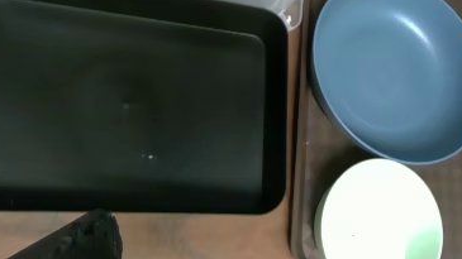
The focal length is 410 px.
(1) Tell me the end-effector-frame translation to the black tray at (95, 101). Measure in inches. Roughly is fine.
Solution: Left 7 inches, down 4 inches and forward 9 inches.
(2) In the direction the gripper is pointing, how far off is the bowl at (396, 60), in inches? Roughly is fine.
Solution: 14 inches.
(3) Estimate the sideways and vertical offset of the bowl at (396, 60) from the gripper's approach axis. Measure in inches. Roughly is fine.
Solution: Right 5 inches and down 4 inches.
